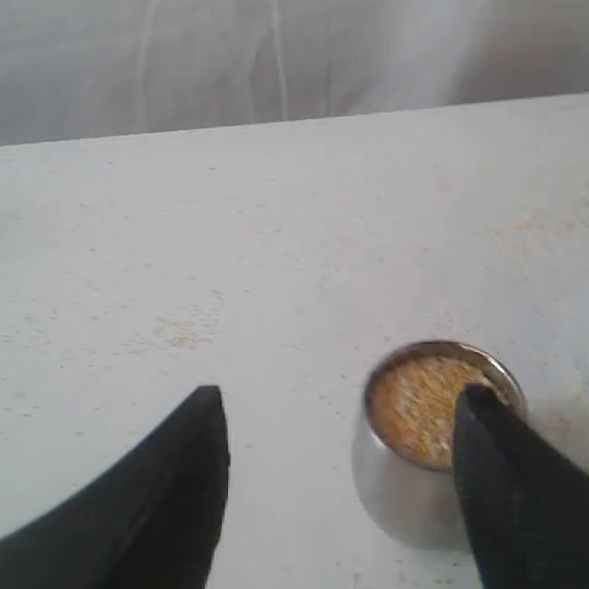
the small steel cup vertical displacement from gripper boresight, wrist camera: down 106 millimeters
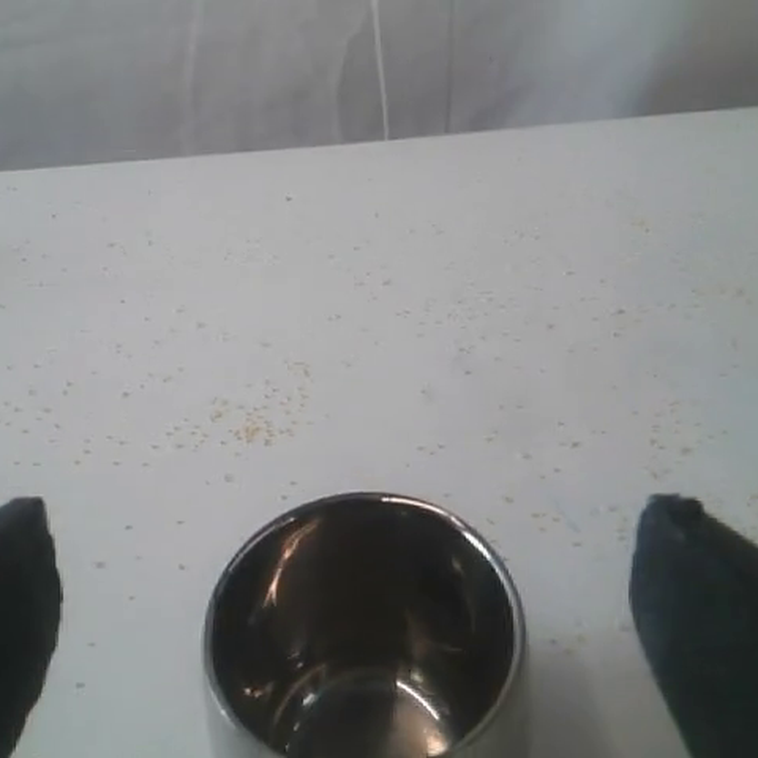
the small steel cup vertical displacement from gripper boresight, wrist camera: down 68 millimeters
